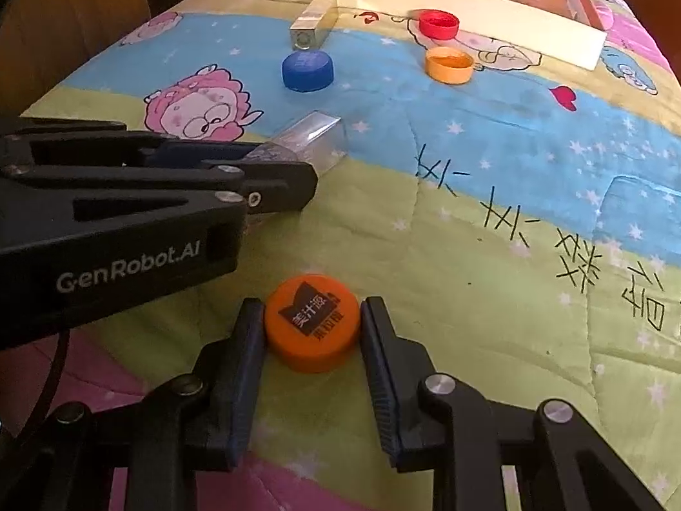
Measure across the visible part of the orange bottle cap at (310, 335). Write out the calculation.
Physical span ≈ 3.1 cm
Endpoints: (309, 373), (314, 274)
Apparent span = √((314 − 309)² + (373 − 274)²) = 99 px
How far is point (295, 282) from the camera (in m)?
0.12
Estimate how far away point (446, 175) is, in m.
0.17
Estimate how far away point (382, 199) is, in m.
0.16
